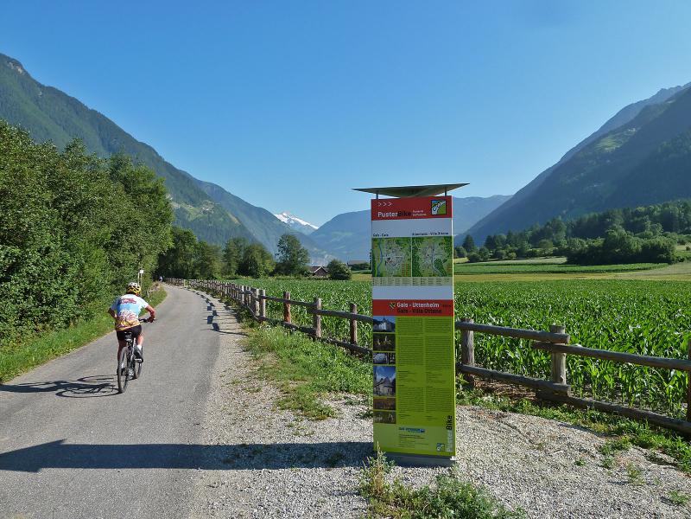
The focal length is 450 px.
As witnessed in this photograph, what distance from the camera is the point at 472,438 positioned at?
571cm

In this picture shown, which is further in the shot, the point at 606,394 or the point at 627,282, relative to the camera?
the point at 627,282

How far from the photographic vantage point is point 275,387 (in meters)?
8.42

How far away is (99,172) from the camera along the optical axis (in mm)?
30781

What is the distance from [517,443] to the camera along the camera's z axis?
5.48m

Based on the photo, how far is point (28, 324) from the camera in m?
13.2

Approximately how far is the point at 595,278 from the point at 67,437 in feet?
227

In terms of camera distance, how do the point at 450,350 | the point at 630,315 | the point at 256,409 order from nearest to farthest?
the point at 450,350 → the point at 256,409 → the point at 630,315

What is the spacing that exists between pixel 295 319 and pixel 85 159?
20.3 metres

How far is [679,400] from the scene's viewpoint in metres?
7.33

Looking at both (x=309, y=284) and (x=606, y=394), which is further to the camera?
(x=309, y=284)

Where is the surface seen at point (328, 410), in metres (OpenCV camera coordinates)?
(-0.25, 2.27, 6.78)

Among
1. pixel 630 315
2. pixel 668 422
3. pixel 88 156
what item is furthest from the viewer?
pixel 88 156

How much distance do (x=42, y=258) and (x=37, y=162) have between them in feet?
25.5

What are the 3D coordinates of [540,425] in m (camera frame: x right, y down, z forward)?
(2.65, 2.25, 6.14)

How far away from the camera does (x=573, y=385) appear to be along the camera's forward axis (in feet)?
24.7

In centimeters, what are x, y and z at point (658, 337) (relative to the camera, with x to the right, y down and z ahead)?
(647, 162, 931)

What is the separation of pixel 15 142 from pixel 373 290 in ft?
56.8

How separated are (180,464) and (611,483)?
447cm

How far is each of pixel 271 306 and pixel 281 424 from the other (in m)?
16.6

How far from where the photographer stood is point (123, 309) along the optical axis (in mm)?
8641

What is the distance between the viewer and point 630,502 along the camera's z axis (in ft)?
13.2

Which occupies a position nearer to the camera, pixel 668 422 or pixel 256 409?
pixel 668 422
